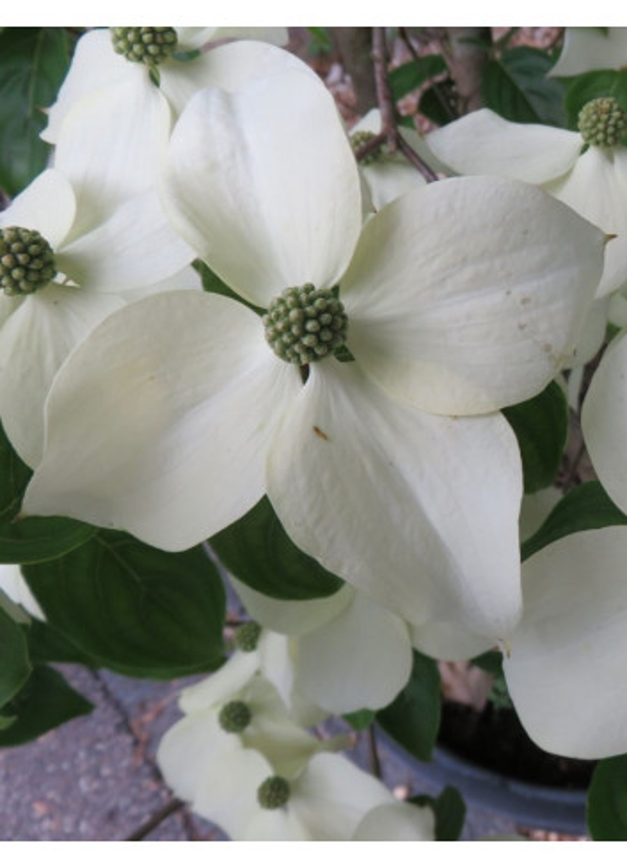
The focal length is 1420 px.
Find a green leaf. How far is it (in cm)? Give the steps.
Pixel: (135, 606)
Endpoints: (23, 572), (221, 631)
Size in the image = sqrt((221 - 23)^2 + (631 - 572)^2) = 207 px
Physical size ≈ 3.2 cm
Distance from the camera = focal length * physical size / size in the image = 1420 * 3.2 / 207 = 22.0 cm
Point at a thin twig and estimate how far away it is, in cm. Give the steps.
Pixel: (388, 112)
Endpoints: (373, 27), (425, 180)
Size in the image = sqrt((425 - 373)^2 + (180 - 27)^2) = 162 px
Physical size ≈ 2.3 cm
Distance from the camera = focal length * physical size / size in the image = 1420 * 2.3 / 162 = 20.2 cm
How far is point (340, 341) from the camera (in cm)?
16.9
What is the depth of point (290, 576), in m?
0.201
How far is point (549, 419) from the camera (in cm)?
18.8
